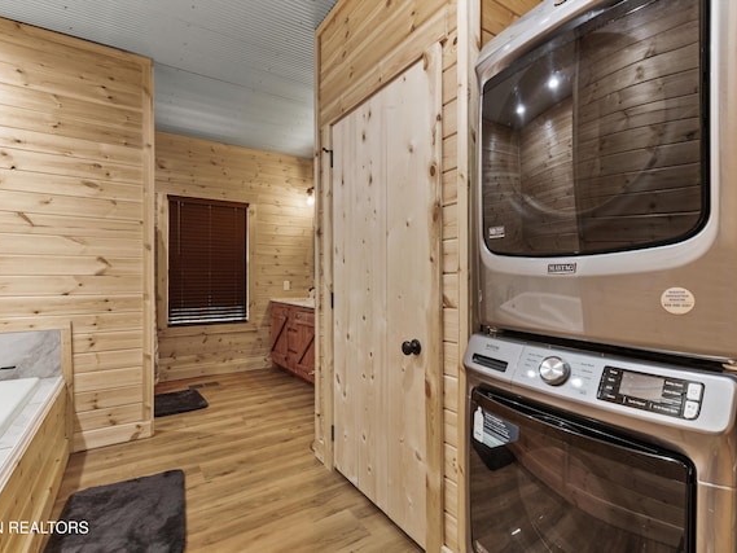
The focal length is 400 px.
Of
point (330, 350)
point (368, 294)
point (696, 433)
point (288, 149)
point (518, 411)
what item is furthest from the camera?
point (288, 149)

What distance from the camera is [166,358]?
459 centimetres

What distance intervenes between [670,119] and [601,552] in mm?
934

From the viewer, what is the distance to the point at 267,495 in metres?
2.21

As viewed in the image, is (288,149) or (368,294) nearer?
(368,294)

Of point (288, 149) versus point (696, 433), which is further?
point (288, 149)

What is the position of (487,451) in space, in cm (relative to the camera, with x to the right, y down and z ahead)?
(35, 51, 117)

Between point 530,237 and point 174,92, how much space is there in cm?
366

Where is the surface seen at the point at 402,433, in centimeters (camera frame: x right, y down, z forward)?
(15, 70, 180)

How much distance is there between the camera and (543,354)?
103 centimetres

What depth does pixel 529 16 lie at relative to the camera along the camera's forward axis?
3.60 ft

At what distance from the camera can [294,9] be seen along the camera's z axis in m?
2.47

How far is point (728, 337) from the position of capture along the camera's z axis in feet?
2.33

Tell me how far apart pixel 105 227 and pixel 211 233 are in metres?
1.97

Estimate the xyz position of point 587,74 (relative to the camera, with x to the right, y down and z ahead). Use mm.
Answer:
(518, -478, 929)

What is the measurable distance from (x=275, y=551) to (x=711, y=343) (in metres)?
1.83

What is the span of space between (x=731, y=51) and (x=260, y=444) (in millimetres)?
3022

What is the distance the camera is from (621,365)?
0.86 meters

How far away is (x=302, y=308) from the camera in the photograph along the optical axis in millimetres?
4254

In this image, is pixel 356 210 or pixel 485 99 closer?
pixel 485 99

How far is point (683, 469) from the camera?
729 millimetres

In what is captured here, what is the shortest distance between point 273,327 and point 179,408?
1.62m

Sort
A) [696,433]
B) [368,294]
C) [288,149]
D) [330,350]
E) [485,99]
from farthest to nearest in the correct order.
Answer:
1. [288,149]
2. [330,350]
3. [368,294]
4. [485,99]
5. [696,433]
